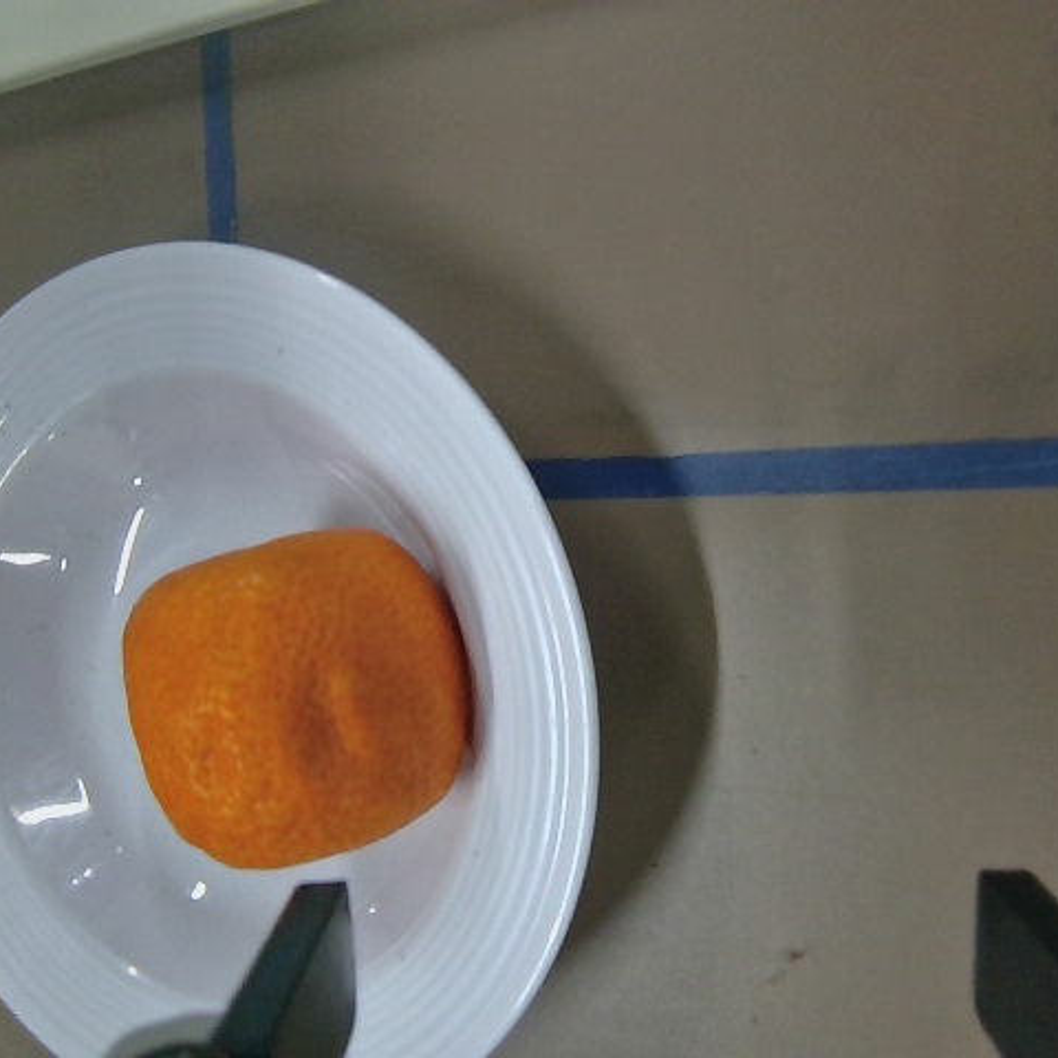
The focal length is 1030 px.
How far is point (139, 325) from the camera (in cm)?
25.3
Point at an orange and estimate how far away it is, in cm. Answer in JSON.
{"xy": [296, 671], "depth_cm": 19.8}
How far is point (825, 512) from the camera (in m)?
0.22
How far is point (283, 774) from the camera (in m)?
0.20
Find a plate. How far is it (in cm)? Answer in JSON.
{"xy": [184, 402], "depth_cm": 25.8}
